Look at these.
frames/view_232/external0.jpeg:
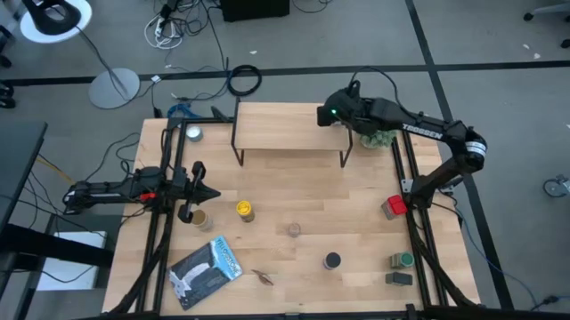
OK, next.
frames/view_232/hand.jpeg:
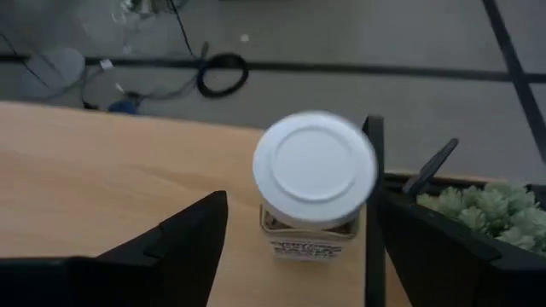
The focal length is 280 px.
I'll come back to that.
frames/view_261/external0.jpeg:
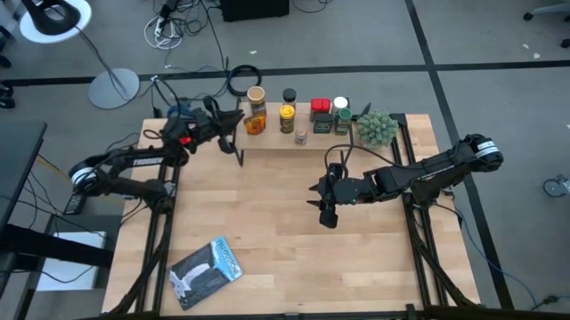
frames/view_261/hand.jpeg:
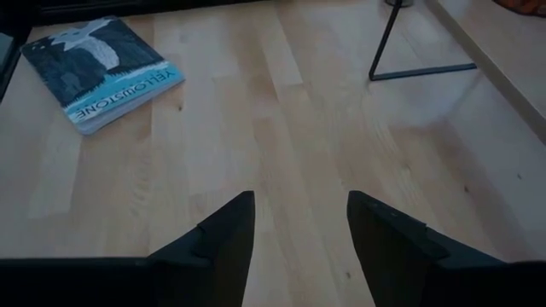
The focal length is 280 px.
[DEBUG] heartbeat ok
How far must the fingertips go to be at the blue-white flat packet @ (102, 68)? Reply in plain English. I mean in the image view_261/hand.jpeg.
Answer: Close to 42.4 cm.
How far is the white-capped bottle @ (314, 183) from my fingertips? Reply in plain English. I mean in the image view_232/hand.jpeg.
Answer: Roughly 1.2 cm.
